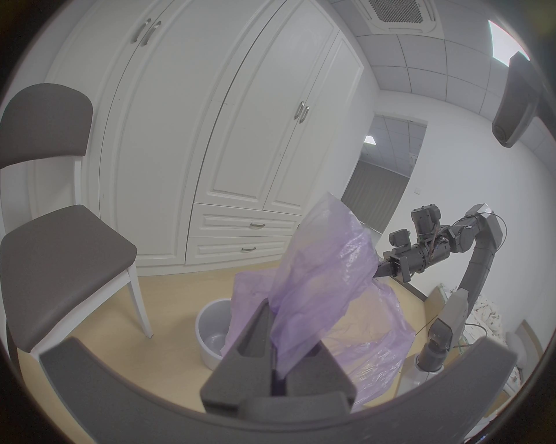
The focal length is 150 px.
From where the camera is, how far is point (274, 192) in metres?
0.881

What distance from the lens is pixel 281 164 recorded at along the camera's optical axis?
80.4 cm

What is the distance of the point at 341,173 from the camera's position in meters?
2.273

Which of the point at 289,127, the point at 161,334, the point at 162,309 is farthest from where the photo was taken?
the point at 289,127

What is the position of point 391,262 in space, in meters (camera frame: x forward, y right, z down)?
(0.259, 0.236, 0.081)

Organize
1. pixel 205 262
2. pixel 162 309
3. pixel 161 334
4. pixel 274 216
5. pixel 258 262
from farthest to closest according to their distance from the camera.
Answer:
1. pixel 258 262
2. pixel 274 216
3. pixel 205 262
4. pixel 162 309
5. pixel 161 334

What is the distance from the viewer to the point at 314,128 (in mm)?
801

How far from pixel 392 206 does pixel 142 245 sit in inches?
281.88

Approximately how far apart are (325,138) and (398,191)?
20.403ft

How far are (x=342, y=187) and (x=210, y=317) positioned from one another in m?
2.659

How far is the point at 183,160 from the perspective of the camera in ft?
1.646

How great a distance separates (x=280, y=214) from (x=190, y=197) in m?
0.575

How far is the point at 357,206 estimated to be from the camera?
6.293 m

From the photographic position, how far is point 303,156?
0.870 m

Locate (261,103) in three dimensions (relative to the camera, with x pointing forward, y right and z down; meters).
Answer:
(0.556, -0.071, -0.533)

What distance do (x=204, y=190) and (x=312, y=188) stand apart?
0.731 meters

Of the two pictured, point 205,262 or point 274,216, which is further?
point 274,216

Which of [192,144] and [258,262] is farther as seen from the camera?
[258,262]

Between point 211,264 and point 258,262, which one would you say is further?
point 258,262

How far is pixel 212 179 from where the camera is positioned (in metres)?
0.616

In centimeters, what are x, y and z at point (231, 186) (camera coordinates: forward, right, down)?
(69.6, -21.8, -17.4)

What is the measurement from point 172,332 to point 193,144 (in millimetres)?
764

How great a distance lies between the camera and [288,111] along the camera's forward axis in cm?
65.1
